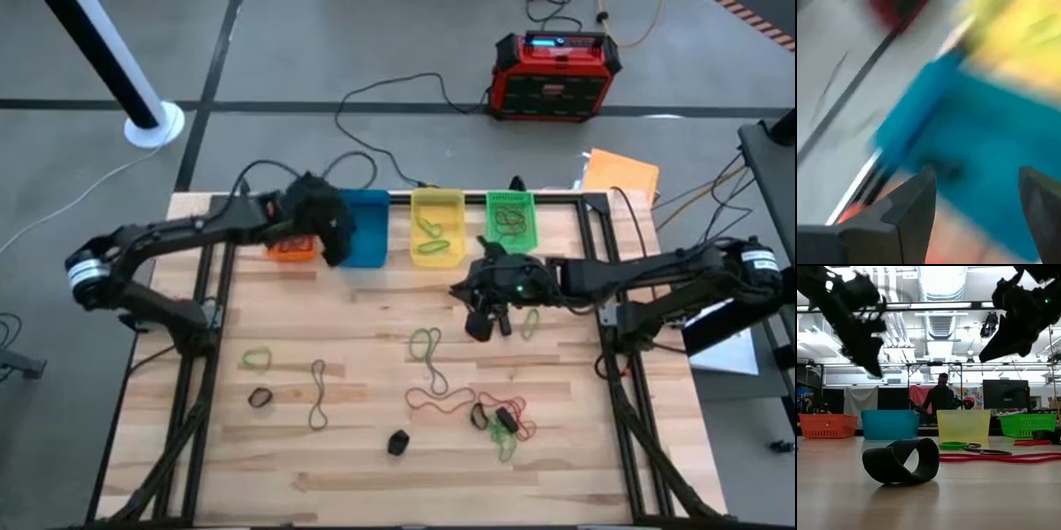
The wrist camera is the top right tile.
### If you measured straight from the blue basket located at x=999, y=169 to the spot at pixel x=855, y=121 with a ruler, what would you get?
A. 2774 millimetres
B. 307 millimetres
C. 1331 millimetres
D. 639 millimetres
C

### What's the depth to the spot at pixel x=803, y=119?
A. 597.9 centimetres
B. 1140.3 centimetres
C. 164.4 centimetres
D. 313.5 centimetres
C

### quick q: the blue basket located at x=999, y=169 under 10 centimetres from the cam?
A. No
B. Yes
A

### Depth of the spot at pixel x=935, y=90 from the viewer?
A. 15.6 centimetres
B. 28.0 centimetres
B

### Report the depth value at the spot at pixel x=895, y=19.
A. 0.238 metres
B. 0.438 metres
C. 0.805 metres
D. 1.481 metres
D

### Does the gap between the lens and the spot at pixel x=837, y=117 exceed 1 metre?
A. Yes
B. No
A

